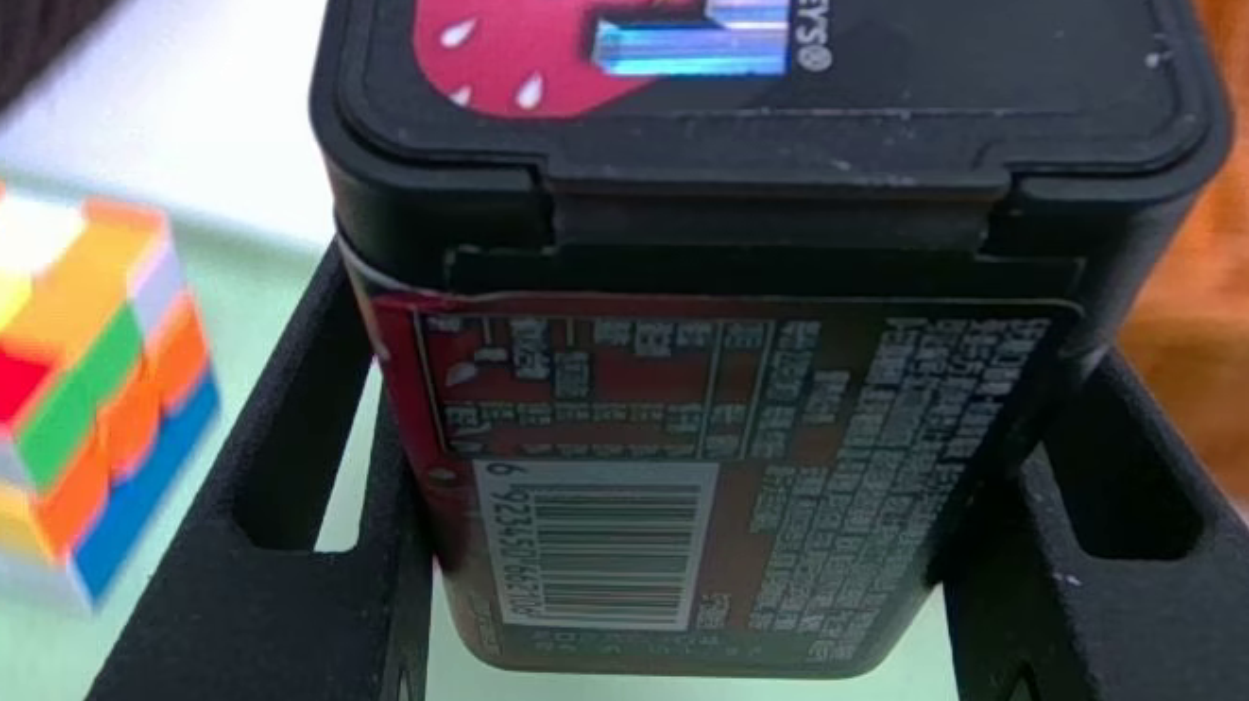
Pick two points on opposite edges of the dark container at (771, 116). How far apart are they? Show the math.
True span ≈ 4.6 cm
Edge pixels: (325, 150), (1218, 161)
Apparent span = sqrt((1218 - 325)^2 + (161 - 150)^2) = 893 px
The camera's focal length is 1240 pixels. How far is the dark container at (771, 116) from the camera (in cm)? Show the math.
Distance = focal length * true span / apparent span = 1240 * 4.6 / 893 = 6.4 cm
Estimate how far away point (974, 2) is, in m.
0.067
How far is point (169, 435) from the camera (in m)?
0.263
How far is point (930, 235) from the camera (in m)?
0.064
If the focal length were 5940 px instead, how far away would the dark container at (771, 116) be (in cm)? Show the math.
Distance = focal length * true span / apparent span = 5940 * 4.6 / 893 = 30.6 cm
